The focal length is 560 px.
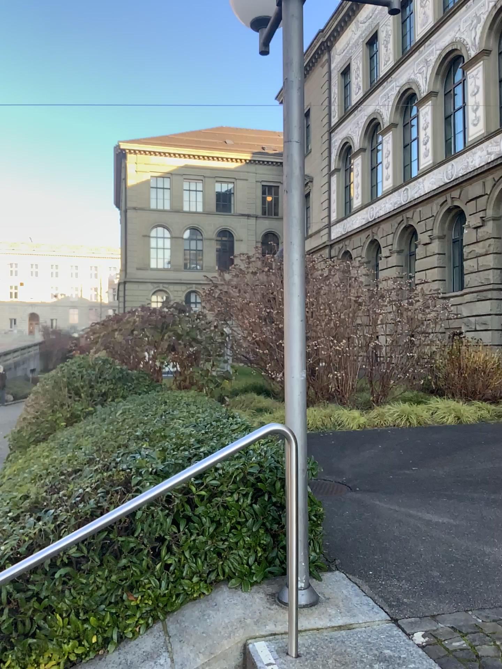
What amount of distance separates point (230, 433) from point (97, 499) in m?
1.06

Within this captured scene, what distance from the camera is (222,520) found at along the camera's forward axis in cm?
317

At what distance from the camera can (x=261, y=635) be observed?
254 centimetres

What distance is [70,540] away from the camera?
2.29m

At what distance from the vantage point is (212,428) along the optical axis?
404 cm

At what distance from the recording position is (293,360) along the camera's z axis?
2.86m

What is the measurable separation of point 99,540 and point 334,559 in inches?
55.9

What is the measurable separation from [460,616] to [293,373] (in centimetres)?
139

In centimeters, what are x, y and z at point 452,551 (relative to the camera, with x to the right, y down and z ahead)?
(127, 141, 352)

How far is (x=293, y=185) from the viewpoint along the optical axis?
9.18 ft

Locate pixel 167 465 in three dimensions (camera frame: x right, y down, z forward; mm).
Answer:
(-524, 876, 3555)

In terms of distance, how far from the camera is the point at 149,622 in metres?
2.95

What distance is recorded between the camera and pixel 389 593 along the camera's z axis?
9.60 feet

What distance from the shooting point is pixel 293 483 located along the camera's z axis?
238 cm

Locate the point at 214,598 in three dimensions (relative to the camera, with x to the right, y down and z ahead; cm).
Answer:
(-19, 142, 293)

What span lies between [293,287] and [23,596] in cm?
213

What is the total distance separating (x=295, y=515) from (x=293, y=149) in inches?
67.7
